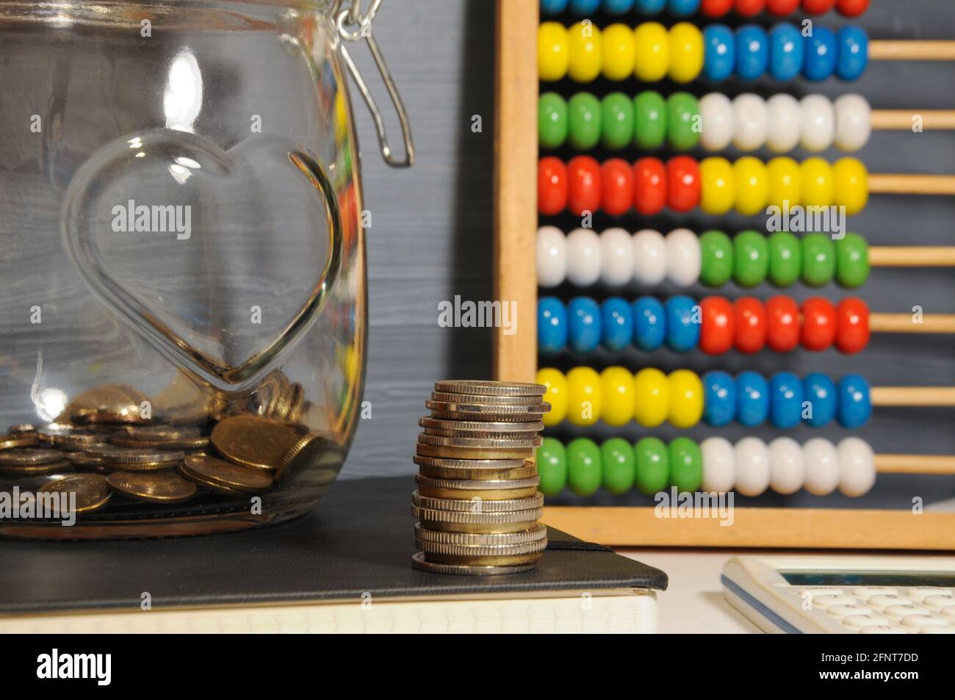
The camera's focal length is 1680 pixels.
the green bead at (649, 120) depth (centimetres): 44
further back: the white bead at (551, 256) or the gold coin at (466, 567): white bead
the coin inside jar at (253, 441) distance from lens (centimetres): 35
